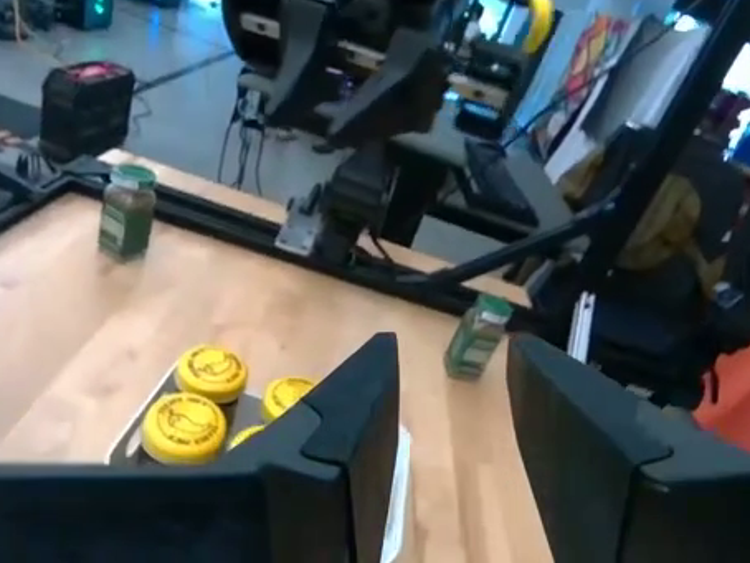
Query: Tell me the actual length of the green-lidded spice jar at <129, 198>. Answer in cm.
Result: 11.2 cm.
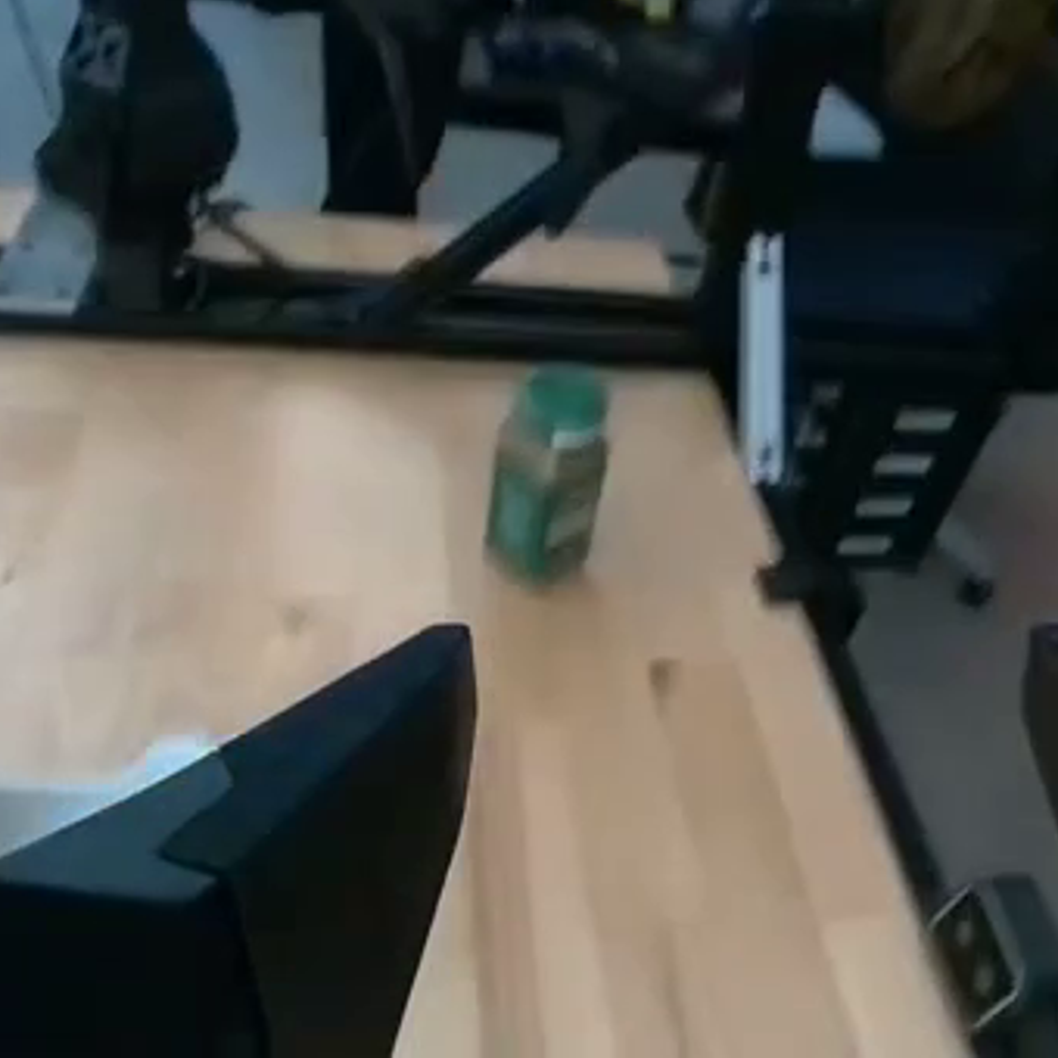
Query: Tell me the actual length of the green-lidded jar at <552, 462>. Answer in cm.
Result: 11.0 cm.
